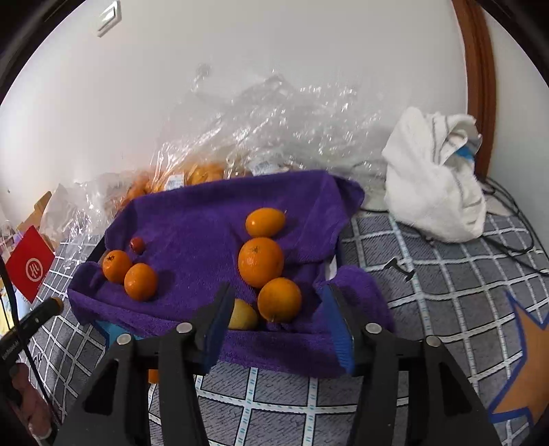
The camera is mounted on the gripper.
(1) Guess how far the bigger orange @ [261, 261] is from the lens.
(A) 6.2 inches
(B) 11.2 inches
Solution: A
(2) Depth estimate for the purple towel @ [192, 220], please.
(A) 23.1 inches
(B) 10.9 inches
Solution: B
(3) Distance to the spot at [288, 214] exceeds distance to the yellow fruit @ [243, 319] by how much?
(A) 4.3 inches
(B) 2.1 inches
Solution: A
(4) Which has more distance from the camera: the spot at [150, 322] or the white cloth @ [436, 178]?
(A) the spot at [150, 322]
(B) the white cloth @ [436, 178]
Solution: B
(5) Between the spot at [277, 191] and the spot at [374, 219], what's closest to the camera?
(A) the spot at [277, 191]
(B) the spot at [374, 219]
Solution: B
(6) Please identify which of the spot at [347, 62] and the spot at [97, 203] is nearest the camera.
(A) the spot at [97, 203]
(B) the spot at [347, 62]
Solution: B
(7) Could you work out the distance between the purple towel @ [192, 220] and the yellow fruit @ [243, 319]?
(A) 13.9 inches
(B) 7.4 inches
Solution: B
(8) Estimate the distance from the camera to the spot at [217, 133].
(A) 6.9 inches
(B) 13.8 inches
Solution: B
